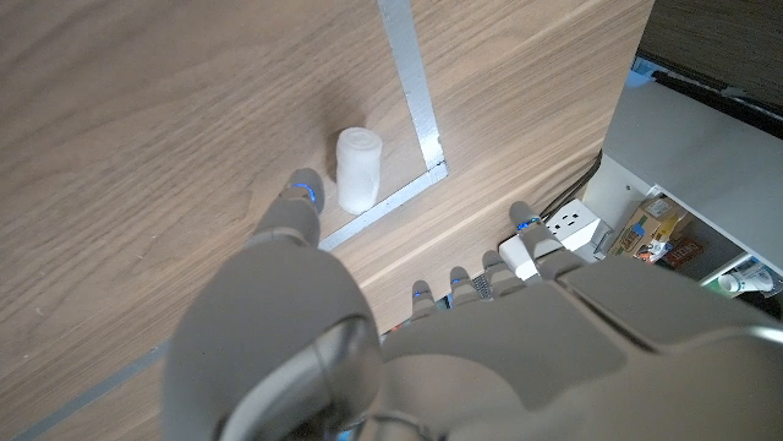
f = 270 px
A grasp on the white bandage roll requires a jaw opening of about 3.1 cm.
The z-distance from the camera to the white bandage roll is 18.3 cm.
